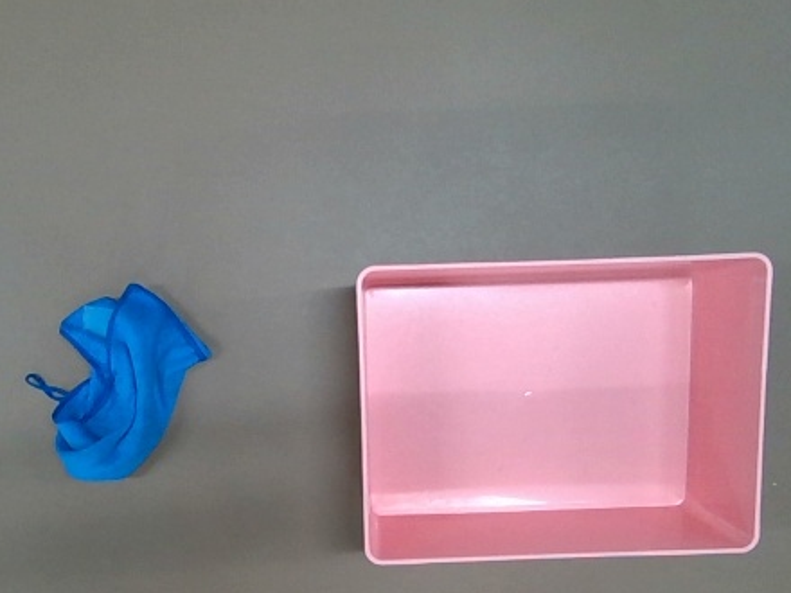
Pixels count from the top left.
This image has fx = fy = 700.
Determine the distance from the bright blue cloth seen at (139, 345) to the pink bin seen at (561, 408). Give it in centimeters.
39.0cm.

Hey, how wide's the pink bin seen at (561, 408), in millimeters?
330mm.

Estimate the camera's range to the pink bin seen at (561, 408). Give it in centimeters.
64.4cm.

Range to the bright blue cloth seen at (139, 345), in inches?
24.4in.

